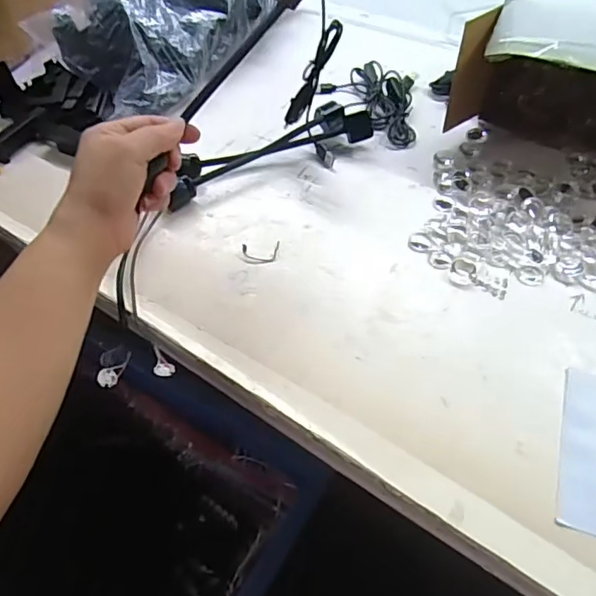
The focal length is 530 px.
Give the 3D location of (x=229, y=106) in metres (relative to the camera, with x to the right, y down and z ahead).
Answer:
(-0.084, -0.234, 0.642)

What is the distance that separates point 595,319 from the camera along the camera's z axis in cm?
41.4

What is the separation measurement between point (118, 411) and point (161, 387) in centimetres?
19.2

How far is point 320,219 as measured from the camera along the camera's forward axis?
0.51 metres

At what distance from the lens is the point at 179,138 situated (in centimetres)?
38.0

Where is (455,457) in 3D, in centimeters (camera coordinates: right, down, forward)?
(10.7, 10.8, 35.6)

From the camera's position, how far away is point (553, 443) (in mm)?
353

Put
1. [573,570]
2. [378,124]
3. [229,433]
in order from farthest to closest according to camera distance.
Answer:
[229,433] → [378,124] → [573,570]

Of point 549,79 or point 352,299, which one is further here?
point 549,79

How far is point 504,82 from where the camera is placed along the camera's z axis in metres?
0.60

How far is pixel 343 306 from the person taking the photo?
1.441 feet

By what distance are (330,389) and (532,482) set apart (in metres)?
0.15

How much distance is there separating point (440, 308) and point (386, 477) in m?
0.15

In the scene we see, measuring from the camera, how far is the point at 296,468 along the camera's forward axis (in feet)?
2.00

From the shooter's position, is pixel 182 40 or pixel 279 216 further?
pixel 182 40

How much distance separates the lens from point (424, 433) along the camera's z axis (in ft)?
1.21

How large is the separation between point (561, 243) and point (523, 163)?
11.6 cm

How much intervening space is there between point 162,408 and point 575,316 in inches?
21.06

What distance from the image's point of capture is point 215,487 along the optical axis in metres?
0.99

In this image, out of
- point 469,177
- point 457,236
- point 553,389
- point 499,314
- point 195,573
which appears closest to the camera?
point 553,389

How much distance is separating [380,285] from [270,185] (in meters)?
0.17

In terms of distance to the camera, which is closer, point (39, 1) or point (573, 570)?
point (573, 570)

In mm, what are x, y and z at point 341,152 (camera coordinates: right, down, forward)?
(47, -158, 570)
